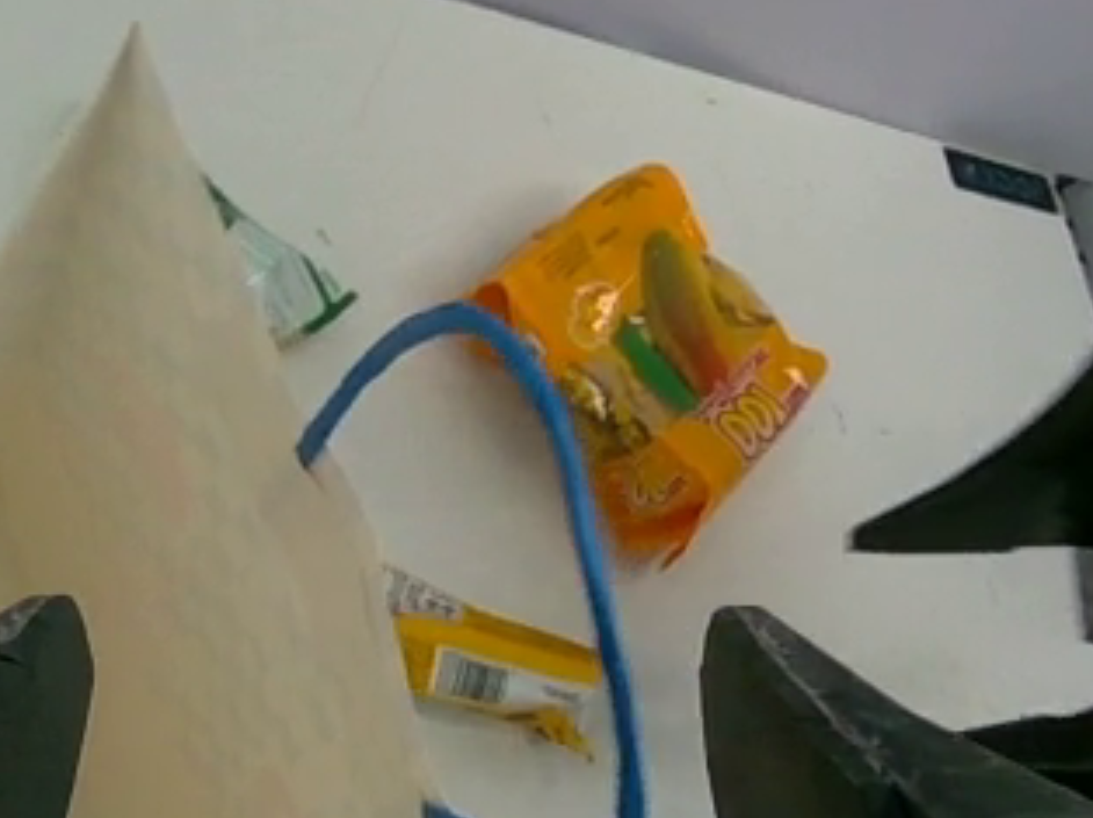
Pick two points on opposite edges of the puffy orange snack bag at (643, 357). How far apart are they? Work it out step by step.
True size ≈ 14.7 cm
Opposite edges: (539, 230), (740, 475)
Size in the image = √((740 - 539)² + (475 - 230)²) = 317 px
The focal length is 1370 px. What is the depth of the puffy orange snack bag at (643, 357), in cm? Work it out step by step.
Distance = focal length · true size / size in the image = 1370 · 14.7 / 317 = 63.5 cm
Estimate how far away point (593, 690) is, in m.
0.614
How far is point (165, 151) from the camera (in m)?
0.287
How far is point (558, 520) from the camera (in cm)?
64.9
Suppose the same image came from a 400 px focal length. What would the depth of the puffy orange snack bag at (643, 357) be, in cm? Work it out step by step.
Distance = focal length · true size / size in the image = 400 · 14.7 / 317 = 18.5 cm
